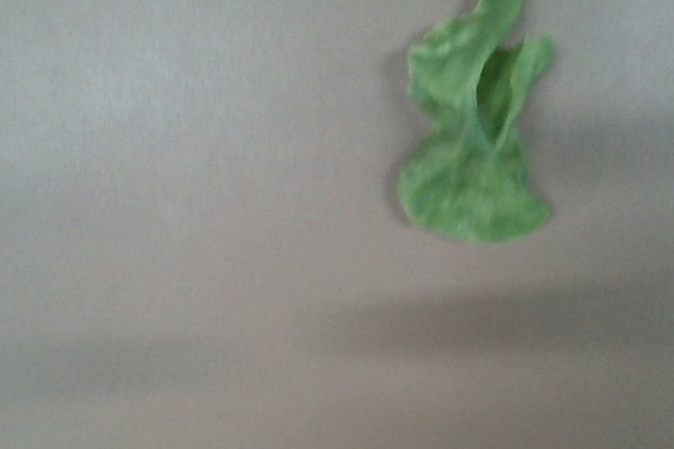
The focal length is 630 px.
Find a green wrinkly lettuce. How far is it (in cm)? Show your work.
Pixel: (461, 184)
Opposite edges: (472, 241), (477, 2)
Apparent size = √((477 − 472)² + (241 − 2)²) = 239 px
True size ≈ 11.3 cm
Depth = focal length × true size ÷ apparent size = 630 × 11.3 ÷ 239 = 29.8 cm
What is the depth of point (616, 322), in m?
0.341
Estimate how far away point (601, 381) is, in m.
0.350
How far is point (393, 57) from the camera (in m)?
0.308
